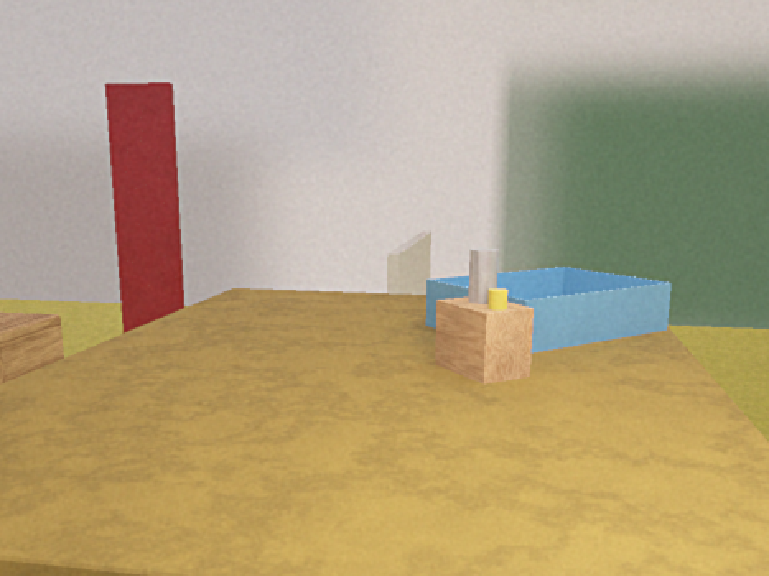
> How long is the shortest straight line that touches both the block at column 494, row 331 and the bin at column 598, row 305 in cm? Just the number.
6.2
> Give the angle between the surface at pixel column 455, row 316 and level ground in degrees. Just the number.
90
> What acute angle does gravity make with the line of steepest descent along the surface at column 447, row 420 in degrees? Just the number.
90
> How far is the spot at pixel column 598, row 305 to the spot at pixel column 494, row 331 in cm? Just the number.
26.7
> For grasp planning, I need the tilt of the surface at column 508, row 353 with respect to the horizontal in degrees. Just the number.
90
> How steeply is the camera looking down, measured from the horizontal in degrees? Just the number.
9
